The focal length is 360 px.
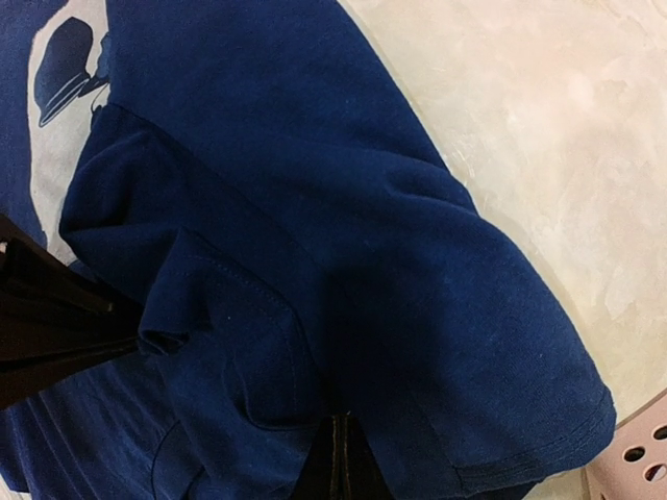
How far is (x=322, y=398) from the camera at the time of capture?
114 mm

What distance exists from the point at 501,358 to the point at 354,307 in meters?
0.05

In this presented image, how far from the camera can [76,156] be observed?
0.15m

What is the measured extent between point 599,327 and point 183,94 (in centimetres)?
19.1

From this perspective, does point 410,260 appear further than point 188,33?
No

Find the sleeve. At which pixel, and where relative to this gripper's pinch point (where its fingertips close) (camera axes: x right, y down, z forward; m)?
[542, 448], offset (0.065, 0.011, -0.006)

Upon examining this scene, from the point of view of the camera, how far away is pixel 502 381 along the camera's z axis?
0.09 m

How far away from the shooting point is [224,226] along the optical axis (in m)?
0.12

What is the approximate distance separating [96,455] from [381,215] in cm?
19.7

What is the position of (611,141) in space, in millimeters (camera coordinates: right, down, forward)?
(110, -43, 108)

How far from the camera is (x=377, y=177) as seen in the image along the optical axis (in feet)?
0.33

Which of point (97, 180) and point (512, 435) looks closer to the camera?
point (512, 435)

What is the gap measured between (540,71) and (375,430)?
149mm

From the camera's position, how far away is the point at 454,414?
100 millimetres

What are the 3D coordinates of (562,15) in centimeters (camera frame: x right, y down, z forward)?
(10.0, -10.3, 11.0)

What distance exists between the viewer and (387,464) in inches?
4.30

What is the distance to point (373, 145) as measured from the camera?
4.57 inches
